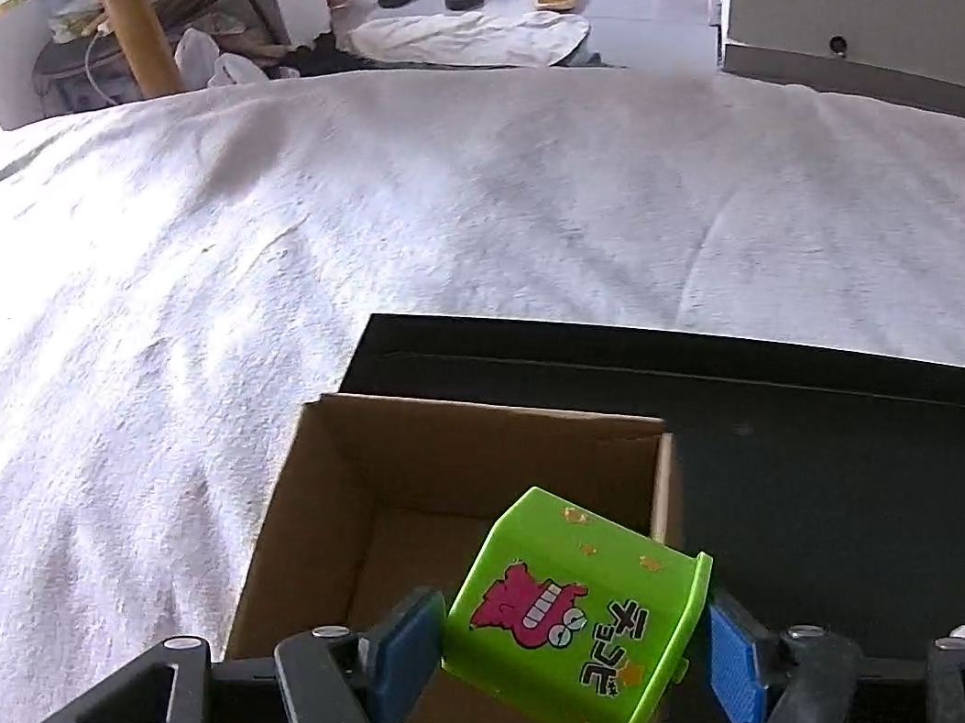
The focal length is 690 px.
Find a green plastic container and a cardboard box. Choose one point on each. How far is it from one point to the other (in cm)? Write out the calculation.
Green plastic container: at (574, 616), depth ≈ 12.2 cm
Cardboard box: at (390, 491), depth ≈ 30.7 cm
Offset in the image plane ≈ 8.3 cm
Depth offset = 30.7 − 12.2 = 18.5 cm
Distance = √(offset in the image plane² + depth offset²) = √(8.3² + 18.5²) = 20.3 cm
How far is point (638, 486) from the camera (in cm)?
26.4
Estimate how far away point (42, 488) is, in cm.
36.8
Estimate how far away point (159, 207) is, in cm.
53.0
